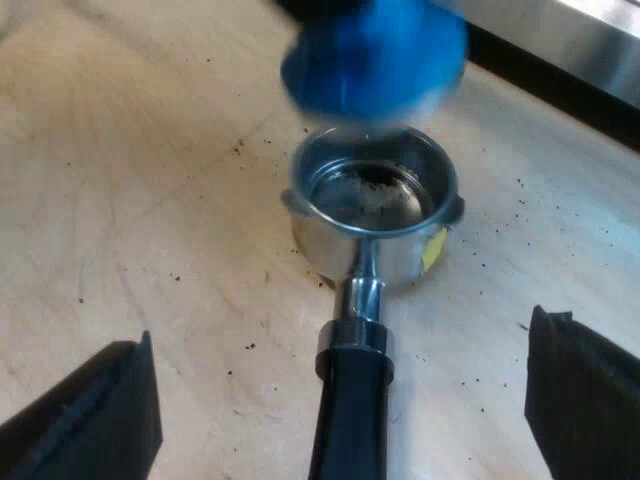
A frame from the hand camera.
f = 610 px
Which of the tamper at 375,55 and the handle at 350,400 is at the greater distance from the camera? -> The handle
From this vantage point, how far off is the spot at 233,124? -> 0.288 m
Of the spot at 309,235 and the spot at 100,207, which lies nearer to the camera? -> The spot at 309,235
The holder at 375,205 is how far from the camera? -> 0.246 m
